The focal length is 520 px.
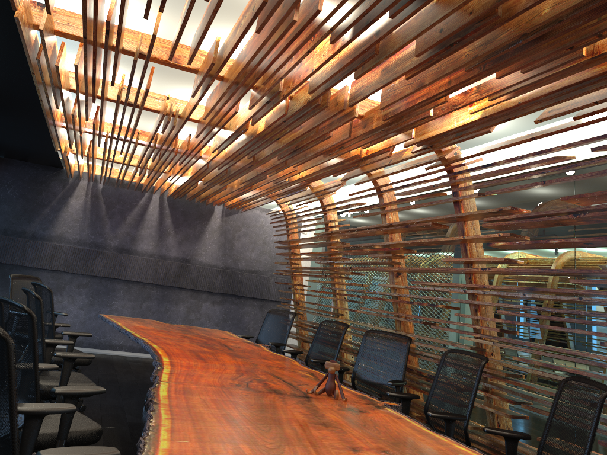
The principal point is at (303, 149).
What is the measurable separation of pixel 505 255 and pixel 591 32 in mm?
3706

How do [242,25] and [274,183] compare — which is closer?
[242,25]

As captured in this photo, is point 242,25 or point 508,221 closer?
point 242,25

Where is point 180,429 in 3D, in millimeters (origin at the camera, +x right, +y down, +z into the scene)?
(-558, 1269, 2357)

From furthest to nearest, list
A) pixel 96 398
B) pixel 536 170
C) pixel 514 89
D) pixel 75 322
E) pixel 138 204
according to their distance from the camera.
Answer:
pixel 138 204 → pixel 75 322 → pixel 96 398 → pixel 536 170 → pixel 514 89

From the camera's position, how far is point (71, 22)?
3.89 meters

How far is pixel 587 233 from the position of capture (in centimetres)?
487

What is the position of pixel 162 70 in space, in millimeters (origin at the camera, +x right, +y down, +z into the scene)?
(-1507, -844, 5566)

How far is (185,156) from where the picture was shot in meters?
6.54

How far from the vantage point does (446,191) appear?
7021 millimetres

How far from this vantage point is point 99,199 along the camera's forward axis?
31.5ft

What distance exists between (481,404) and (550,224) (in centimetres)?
180

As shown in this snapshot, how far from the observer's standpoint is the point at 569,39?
272 cm

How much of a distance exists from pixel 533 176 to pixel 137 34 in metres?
3.25

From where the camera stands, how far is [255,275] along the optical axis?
10388 mm

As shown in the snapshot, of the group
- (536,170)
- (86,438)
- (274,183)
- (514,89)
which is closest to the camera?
(86,438)

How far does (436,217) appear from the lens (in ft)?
16.3

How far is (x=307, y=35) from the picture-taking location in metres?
3.04

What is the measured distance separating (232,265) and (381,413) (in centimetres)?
721

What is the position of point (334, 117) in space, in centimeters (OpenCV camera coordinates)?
(28, -29, 461)

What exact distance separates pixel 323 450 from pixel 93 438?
1.45 metres

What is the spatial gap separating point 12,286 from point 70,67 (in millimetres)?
2881

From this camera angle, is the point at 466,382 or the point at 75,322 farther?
the point at 75,322
